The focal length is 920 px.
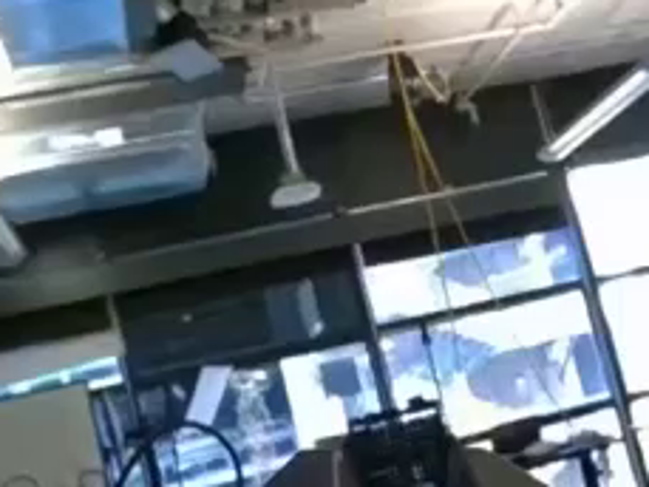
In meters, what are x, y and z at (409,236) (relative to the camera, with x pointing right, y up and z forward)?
(0.472, 0.030, 5.196)

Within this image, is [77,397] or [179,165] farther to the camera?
[179,165]

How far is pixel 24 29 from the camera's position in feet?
11.245

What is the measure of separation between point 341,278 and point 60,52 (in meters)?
2.080

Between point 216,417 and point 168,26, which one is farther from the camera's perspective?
point 216,417

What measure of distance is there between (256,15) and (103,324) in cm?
185.2

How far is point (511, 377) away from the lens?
4.977 metres

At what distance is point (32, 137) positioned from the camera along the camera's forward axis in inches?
169.69

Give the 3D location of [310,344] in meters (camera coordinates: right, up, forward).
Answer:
(-0.078, -0.550, 4.994)

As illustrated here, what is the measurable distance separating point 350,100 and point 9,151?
6.161 ft

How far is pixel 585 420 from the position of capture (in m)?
4.918

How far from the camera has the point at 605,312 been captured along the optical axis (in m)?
5.069

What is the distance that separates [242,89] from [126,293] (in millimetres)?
1366

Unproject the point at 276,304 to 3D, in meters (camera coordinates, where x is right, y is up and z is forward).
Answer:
(-0.264, -0.339, 5.054)

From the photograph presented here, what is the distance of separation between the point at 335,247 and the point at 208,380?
1.014 m

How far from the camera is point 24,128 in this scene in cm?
422.1

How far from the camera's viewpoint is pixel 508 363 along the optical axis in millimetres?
4999

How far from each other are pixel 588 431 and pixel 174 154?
103.55 inches

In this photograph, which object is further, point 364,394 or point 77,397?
point 364,394

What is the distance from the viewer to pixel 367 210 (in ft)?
17.139

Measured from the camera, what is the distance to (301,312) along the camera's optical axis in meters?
5.046
